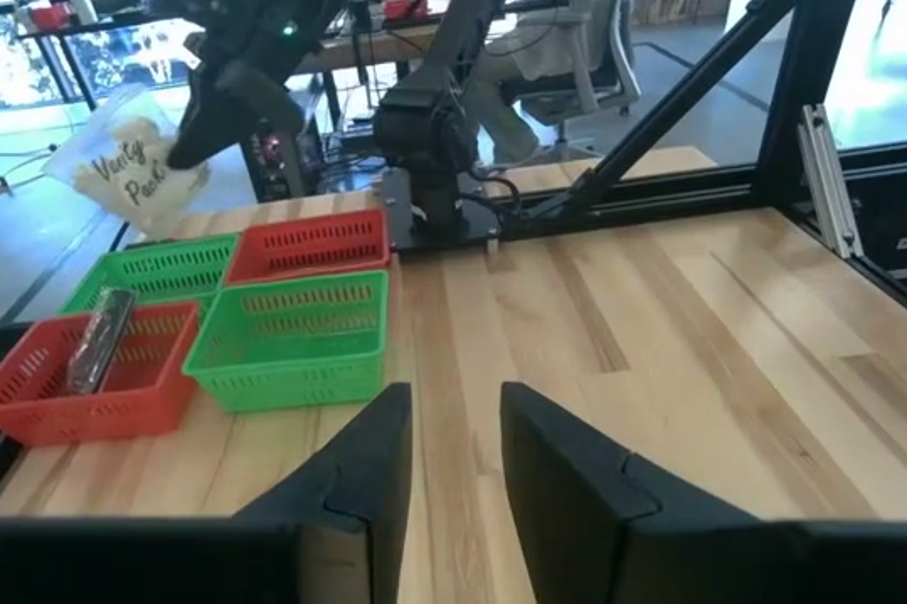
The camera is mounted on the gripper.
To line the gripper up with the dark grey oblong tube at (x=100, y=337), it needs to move 0.277 m left.
